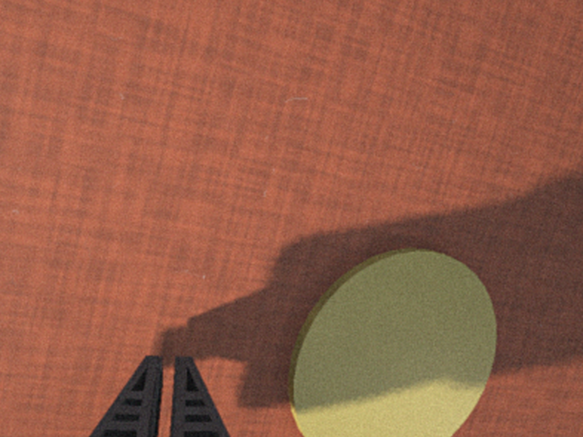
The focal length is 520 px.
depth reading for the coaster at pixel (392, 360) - 7.9 inches.
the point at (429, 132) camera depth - 7.5 inches.
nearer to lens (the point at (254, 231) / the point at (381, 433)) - The point at (254, 231).
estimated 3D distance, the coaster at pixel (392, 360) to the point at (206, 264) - 3.2 inches.
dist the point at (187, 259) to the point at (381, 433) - 4.1 inches.
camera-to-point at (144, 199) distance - 5.8 inches.
